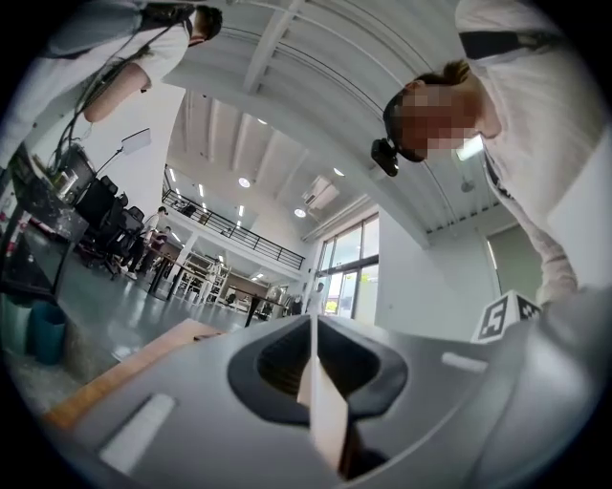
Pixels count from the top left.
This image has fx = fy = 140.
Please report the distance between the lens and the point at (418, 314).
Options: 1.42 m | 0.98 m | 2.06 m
2.06 m
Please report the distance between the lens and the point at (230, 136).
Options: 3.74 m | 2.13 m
3.74 m
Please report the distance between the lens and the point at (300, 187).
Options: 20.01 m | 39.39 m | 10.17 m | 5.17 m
5.17 m
